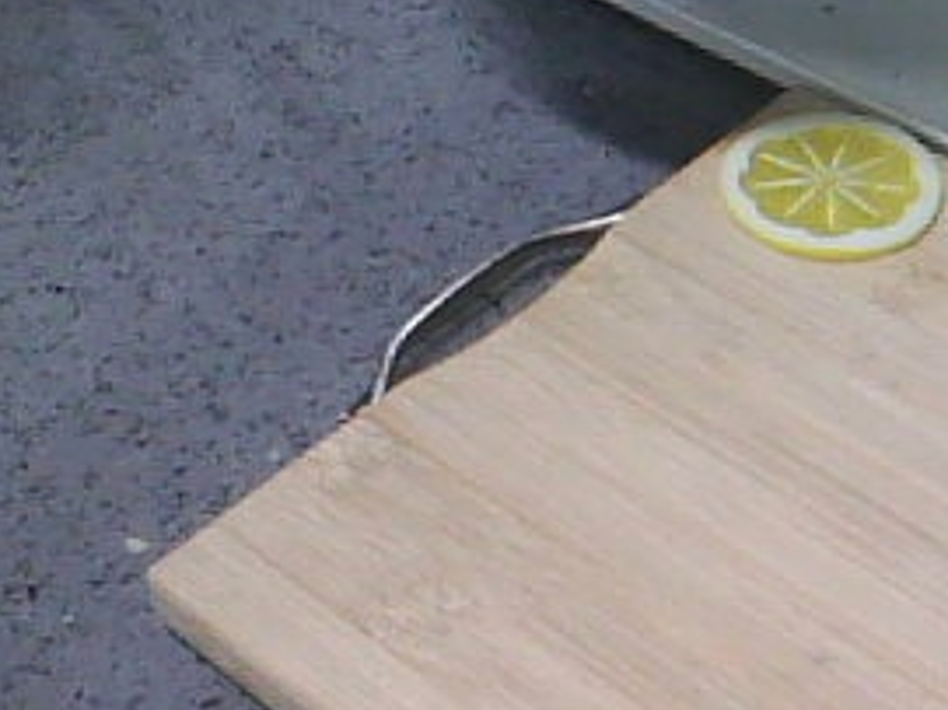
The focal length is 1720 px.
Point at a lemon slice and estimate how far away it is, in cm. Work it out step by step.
Position in the image: (837, 187)
Edges: (722, 185), (939, 185)
Size in pixels = 939 − 722 = 217 px
Physical size ≈ 5.7 cm
Distance = focal length × physical size ÷ size in pixels = 1720 × 5.7 ÷ 217 = 45.2 cm
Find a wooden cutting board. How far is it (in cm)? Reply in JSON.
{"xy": [760, 568], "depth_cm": 37.5}
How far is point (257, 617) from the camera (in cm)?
36.5
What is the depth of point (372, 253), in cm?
46.3
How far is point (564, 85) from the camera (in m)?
0.513
